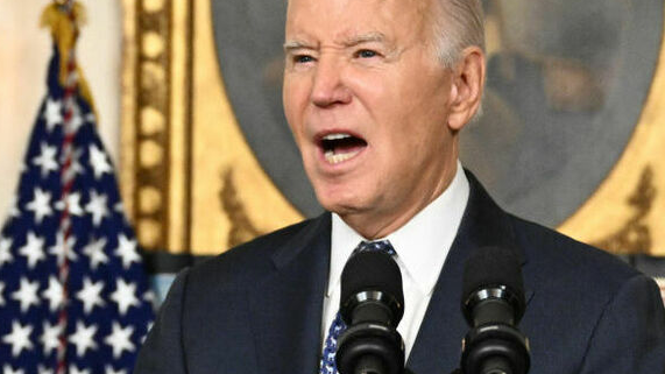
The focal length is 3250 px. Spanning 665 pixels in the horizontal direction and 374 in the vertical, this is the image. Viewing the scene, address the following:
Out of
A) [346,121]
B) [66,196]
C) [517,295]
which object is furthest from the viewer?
[66,196]

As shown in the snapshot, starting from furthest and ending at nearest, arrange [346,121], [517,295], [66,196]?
[66,196]
[346,121]
[517,295]

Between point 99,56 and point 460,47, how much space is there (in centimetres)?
553

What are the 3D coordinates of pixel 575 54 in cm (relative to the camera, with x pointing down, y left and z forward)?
(-45, -82, 1092)

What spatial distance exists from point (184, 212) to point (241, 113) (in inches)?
15.5

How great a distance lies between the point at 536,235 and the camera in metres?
5.52

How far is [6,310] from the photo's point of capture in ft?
33.9

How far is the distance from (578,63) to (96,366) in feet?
6.47

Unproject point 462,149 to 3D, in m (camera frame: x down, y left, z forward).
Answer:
(-0.12, -0.43, 10.80)

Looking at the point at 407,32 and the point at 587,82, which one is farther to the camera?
the point at 587,82

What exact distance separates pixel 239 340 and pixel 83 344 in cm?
483

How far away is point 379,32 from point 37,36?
5739 millimetres

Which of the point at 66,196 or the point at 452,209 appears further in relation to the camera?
the point at 66,196

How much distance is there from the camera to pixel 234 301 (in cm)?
563

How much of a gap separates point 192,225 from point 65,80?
76 cm

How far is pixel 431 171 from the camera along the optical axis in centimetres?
550

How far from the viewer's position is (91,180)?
1049 centimetres

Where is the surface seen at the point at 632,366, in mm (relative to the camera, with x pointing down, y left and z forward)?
(277, -465, 5018)

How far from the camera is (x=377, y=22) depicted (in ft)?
17.3

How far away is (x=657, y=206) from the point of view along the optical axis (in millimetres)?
10814

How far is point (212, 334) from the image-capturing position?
18.1 ft

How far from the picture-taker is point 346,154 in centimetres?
528

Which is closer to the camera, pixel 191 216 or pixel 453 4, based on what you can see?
pixel 453 4
